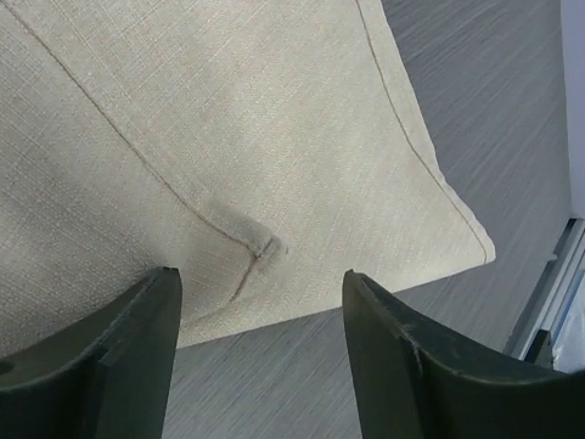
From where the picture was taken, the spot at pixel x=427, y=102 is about 296 millimetres away.
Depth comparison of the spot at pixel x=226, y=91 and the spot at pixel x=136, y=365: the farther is the spot at pixel x=226, y=91.
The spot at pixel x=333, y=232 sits 232 millimetres from the camera.
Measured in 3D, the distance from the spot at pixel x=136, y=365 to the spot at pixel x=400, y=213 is 206 millimetres.
